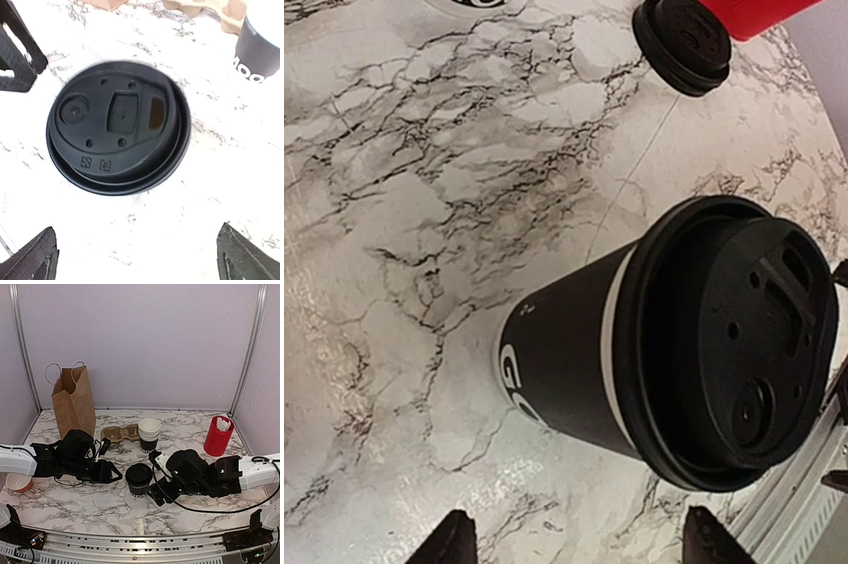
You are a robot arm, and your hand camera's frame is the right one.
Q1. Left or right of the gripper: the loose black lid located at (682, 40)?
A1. Right

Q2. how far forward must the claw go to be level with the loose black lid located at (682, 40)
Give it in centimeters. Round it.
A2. 28 centimeters

